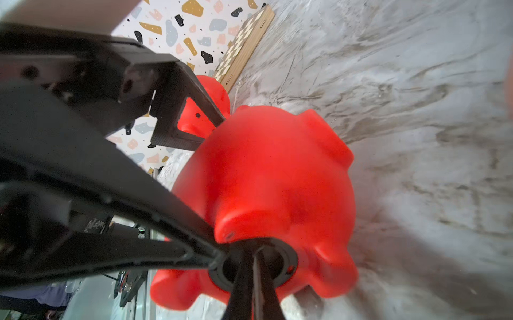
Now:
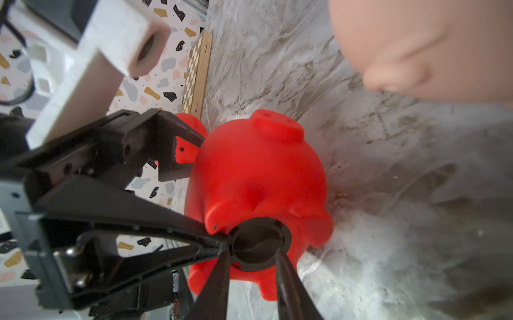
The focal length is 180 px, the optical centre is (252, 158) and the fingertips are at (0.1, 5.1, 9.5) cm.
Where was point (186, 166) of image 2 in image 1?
[189, 137]
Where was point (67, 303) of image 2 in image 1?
out of view
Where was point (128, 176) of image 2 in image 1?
[115, 123]
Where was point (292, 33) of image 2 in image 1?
[375, 43]
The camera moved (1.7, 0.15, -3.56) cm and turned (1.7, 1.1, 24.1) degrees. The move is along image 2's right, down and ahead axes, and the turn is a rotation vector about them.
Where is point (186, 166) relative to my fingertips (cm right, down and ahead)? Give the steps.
In image 1: (189, 137)
Lens distortion: small
With the camera's turn undone = (189, 137) rotated by (-1.7, -1.1, -24.1) degrees = (183, 171)
Shift in y = 171 − 166 = 5 px, too small to triangulate
Estimated depth ≈ 18.7 cm
Right of the camera = (x − centre x) × depth ÷ focal length = (186 − 252) × 18.7 ÷ 180 = -6.9 cm
Down from the camera = (y − centre y) × depth ÷ focal length = (166 − 158) × 18.7 ÷ 180 = 0.8 cm
From the fingertips = (right, down, depth) − fingertips = (-6.9, 0.8, 18.7) − (0.1, 5.1, 9.5) = (-7.0, -4.3, 9.2) cm
Would closing now pinch that exact spot? no
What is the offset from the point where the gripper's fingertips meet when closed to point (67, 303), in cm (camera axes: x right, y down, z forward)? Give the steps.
In image 1: out of view, so can't triangulate
Estimated depth ≈ 8.4 cm
Right of the camera ≈ -8.6 cm
Down from the camera ≈ 6.3 cm
From the fingertips = (right, down, depth) − fingertips = (-8.6, 6.3, 8.4) − (0.1, 5.1, 9.5) = (-8.7, 1.2, -1.1) cm
Would closing now pinch that exact spot? no
